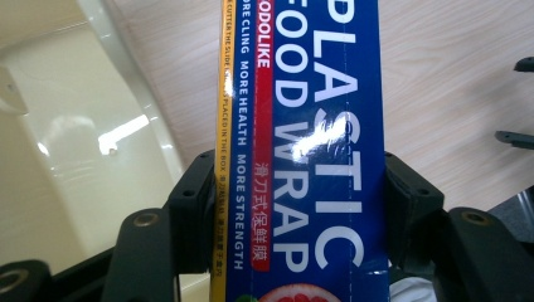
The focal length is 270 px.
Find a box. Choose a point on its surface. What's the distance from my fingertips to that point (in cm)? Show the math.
Where the fingertips would meet: pixel (290, 169), depth ≈ 11.4 cm
Box: pixel (299, 248), depth ≈ 8.1 cm
Ahead = object depth − fingertip depth = 8.1 − 11.4 = -3.3 cm
Right of the fingertips ≈ 0.0 cm
Down from the fingertips ≈ 2.1 cm
Distance = √(ahead² + right² + down²) = √((-3.3)² + 0.0² + 2.1²) = 3.9 cm
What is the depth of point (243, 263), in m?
0.079
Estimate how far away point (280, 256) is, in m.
0.080
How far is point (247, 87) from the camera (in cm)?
8.8
